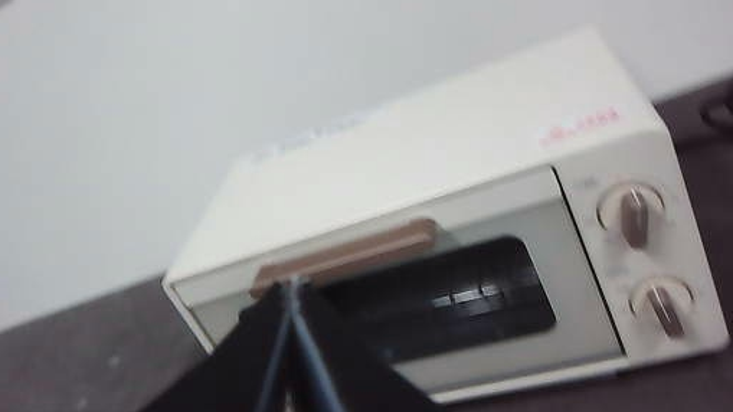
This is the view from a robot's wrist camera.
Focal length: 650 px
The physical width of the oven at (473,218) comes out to 10.1 inches.
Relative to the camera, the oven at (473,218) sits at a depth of 16.6 inches.
